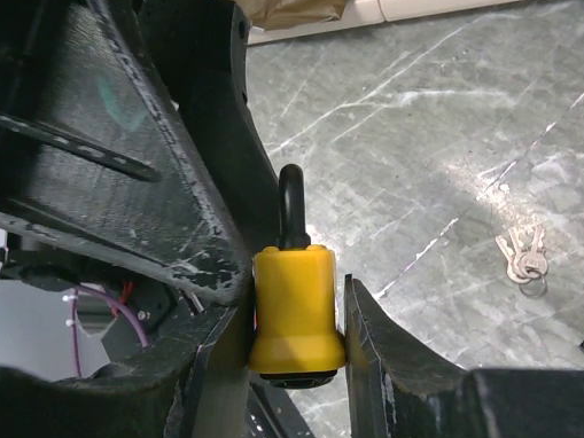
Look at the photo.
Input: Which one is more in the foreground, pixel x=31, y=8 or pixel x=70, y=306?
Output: Pixel x=31, y=8.
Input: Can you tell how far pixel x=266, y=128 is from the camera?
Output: 19.1 inches.
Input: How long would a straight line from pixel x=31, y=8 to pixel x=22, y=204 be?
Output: 1.9 inches.
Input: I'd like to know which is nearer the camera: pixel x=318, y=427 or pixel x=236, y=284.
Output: Pixel x=236, y=284.
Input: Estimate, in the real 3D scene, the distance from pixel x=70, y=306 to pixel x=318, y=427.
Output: 14.7 inches.
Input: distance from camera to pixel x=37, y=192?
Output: 4.7 inches.
